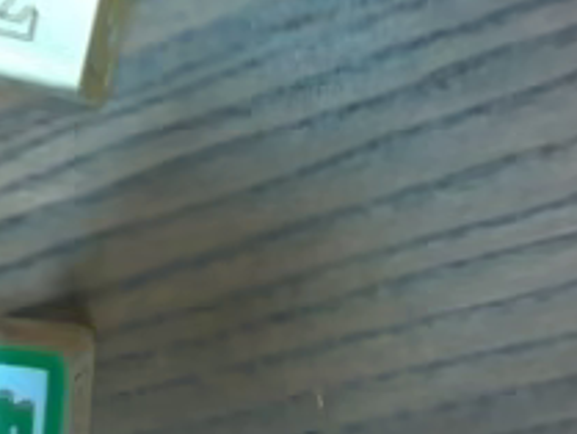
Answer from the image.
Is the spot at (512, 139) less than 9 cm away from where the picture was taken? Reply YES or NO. NO.
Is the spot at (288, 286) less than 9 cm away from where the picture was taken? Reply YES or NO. NO.
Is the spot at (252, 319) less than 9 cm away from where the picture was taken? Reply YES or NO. NO.
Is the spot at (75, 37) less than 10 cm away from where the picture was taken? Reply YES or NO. NO.
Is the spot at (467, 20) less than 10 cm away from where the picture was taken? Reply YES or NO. NO.
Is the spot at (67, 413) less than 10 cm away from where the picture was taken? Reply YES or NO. NO.
